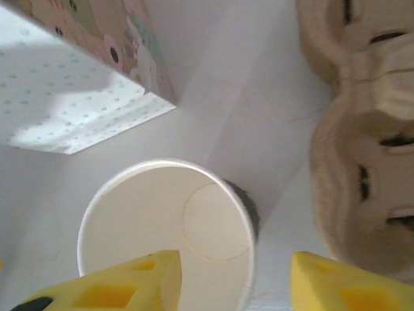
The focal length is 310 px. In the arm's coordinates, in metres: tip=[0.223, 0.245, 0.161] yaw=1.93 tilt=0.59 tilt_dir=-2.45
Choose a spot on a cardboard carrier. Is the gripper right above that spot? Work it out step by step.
Cardboard carrier: pixel (393, 187)
Where the gripper would land: (276, 216)
Error right in the picture ≈ 0.073 m
Error up in the picture ≈ 0.023 m
Picture right, in the arm's axes = (cos(yaw), sin(yaw)) = (cos(1.93), sin(1.93)) = (-0.352, 0.936)
Picture up, in the arm's axes = (-sin(yaw), cos(yaw)) = (-0.936, -0.352)
Move = error right × picture right + error up × picture up = 0.073 × (-0.352, 0.936) + 0.023 × (-0.936, -0.352) = (-0.047, 0.060) m
Target = tip + move = (0.223, 0.245) + (-0.047, 0.060) = (0.176, 0.305) m
Distance to move = √((-0.047)² + 0.060²) = 0.076 m
Lined up (within 0.02 m)? 0.076 ≥ 0.02, so no
